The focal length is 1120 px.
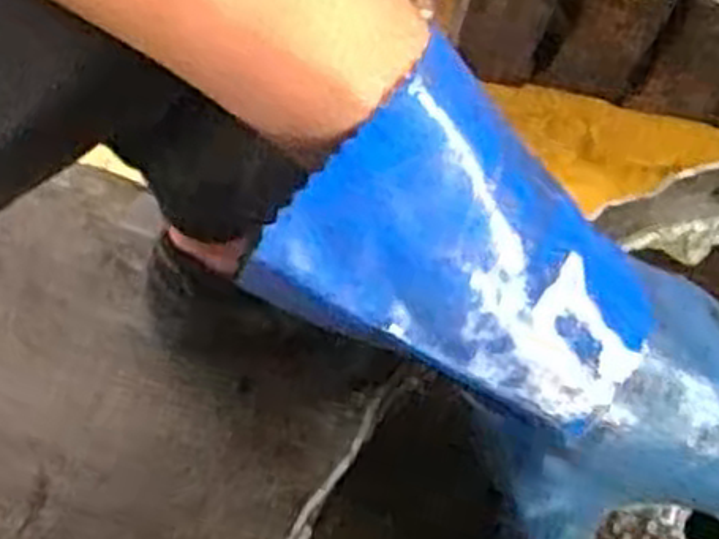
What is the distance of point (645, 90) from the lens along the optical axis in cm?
92.9

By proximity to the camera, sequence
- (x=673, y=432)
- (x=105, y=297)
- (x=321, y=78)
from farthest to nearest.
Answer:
1. (x=105, y=297)
2. (x=673, y=432)
3. (x=321, y=78)

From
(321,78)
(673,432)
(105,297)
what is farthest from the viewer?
(105,297)

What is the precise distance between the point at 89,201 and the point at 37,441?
0.648ft

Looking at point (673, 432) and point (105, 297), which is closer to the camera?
point (673, 432)

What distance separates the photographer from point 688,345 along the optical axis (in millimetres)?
384

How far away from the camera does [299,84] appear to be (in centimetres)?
33.5

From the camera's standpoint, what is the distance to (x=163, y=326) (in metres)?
0.86

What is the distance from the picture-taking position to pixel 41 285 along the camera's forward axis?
2.874 feet

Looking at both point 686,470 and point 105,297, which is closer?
point 686,470

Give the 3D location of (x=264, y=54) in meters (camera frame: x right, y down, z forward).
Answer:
(-0.029, -0.065, 0.331)

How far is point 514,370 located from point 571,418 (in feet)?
0.08

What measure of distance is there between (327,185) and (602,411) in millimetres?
115

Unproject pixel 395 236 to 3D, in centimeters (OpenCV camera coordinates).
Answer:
(1.0, -1.0, 33.9)

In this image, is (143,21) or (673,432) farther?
(673,432)

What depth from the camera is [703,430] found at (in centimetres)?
37.6

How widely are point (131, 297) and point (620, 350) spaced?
572 mm

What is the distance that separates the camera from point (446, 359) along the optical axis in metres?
0.36

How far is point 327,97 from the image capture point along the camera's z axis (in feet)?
1.10

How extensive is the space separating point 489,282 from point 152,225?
579 millimetres

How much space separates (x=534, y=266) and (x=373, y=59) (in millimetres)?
81

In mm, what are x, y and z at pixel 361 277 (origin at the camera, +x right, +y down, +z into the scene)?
(0, 2, 342)

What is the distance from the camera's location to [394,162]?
0.34 m
